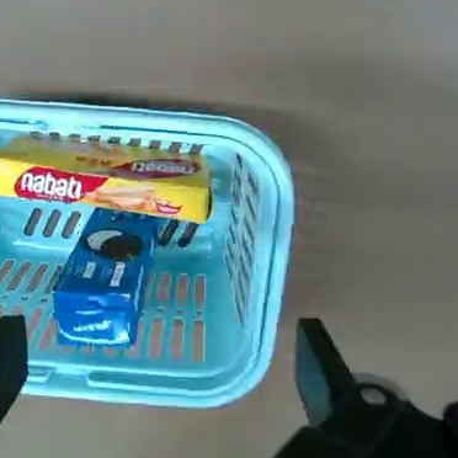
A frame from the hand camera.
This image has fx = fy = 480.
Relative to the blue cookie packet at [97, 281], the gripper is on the right.
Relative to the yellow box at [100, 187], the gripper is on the right.
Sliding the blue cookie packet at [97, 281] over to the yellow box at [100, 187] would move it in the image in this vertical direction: up.
